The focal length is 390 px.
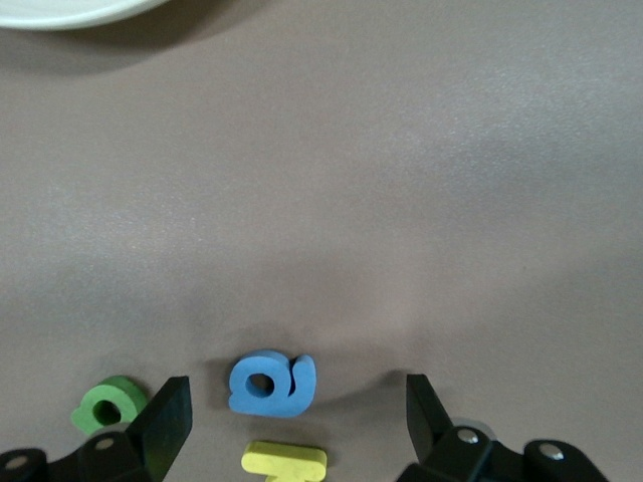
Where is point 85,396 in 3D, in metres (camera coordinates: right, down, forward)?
(-0.095, 0.062, 0.154)

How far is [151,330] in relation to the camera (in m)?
0.158

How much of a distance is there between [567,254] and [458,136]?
0.203ft

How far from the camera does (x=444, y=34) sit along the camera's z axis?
0.145 m

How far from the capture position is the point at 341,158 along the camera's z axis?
0.150 meters

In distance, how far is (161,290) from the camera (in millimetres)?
157

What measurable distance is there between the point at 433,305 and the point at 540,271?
0.141 feet

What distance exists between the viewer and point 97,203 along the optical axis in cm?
15.5

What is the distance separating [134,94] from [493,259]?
0.506 feet

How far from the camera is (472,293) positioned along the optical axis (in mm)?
151

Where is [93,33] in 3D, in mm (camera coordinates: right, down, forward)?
(-89, -81, 150)

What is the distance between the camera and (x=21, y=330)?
6.34 inches

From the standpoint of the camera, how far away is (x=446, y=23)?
0.145 meters

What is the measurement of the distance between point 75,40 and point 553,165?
19.0cm
